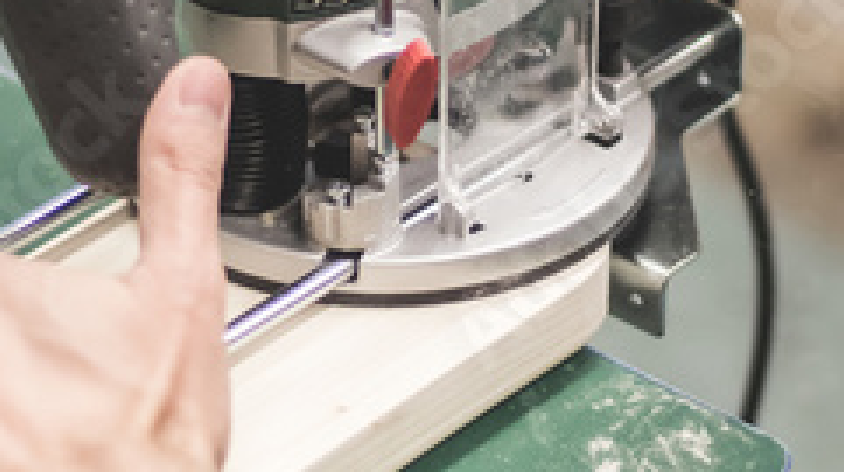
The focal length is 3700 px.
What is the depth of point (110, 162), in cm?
94.6
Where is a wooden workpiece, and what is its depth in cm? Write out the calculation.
Pixel: (365, 375)
Edge pixels: (36, 256), (597, 326)
Size in pixels = √((597 − 36)² + (326 − 256)²) = 565 px
True size ≈ 14.8 cm
Depth = focal length × true size / size in pixels = 3700 × 14.8 / 565 = 96.9 cm
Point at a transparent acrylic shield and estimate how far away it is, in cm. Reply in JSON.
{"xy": [516, 54], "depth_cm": 100.8}
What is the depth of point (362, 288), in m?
0.99
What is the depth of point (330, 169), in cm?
99.2
